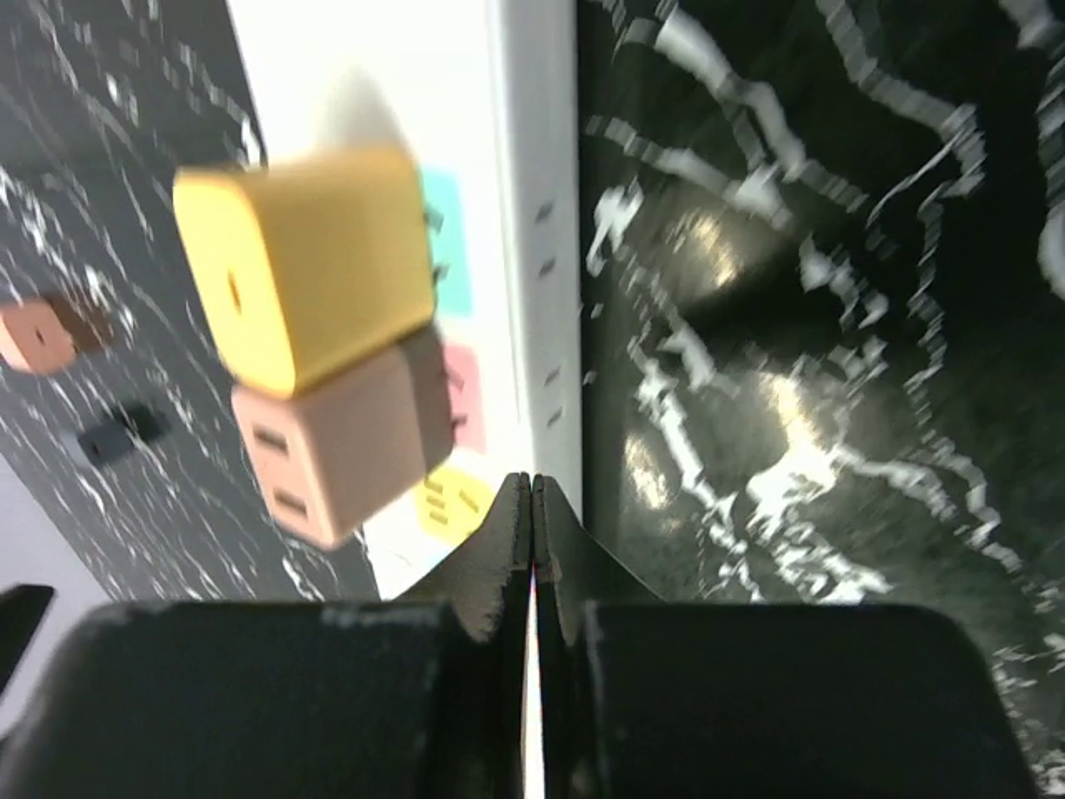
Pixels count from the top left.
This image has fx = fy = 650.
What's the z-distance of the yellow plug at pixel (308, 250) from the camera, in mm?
124mm
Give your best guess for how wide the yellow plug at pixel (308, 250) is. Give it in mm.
48mm
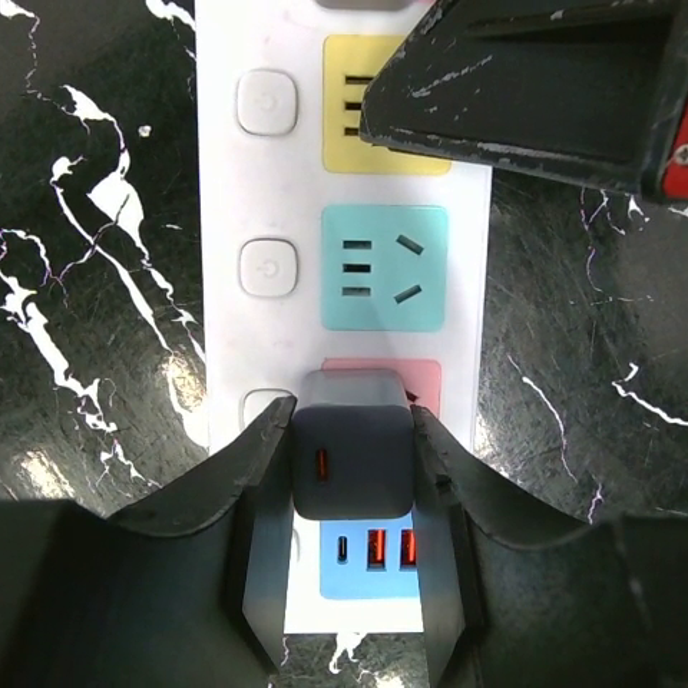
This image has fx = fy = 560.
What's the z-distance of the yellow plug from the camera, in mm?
141mm
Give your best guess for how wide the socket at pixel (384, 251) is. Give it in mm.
33mm
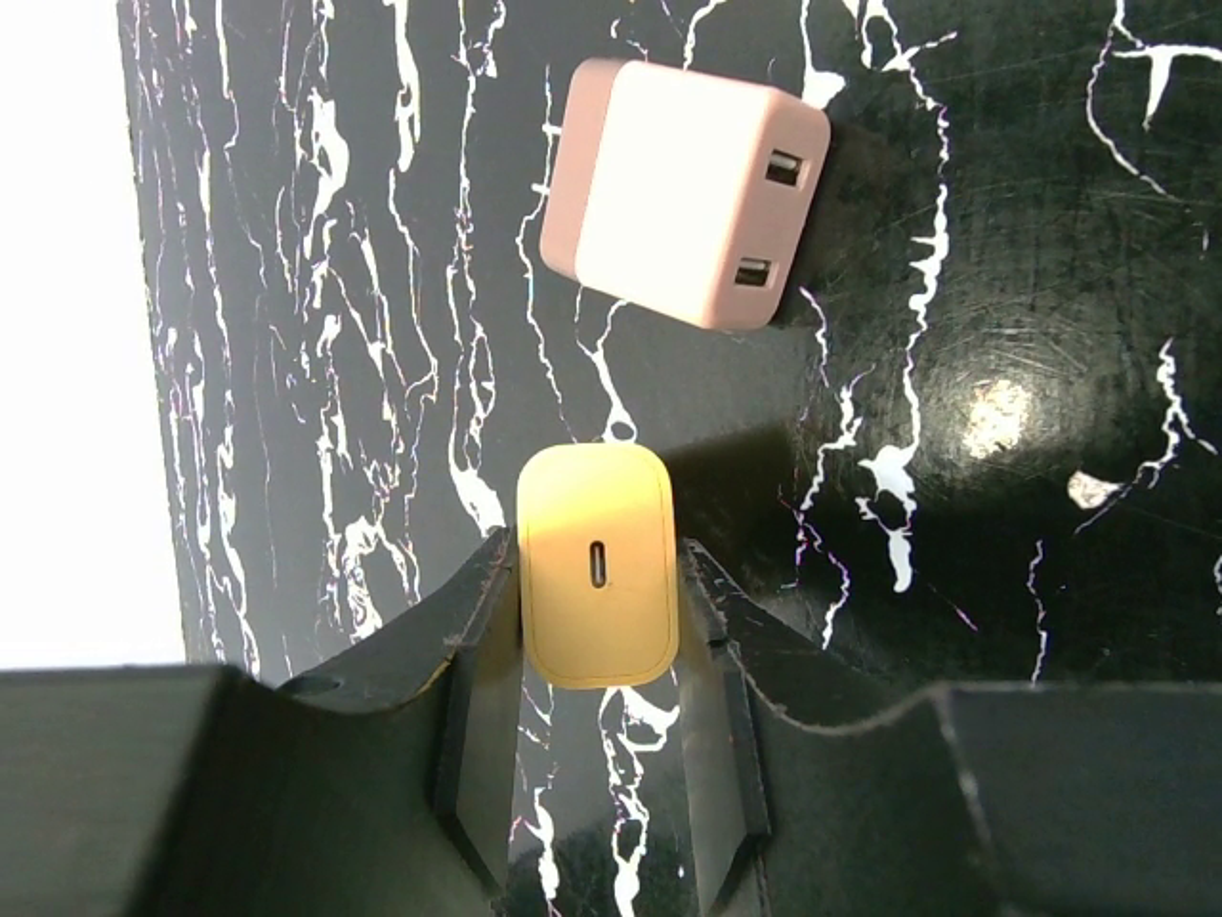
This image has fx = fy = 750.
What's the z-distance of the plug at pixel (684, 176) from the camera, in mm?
126mm
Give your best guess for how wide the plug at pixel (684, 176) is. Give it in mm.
49mm
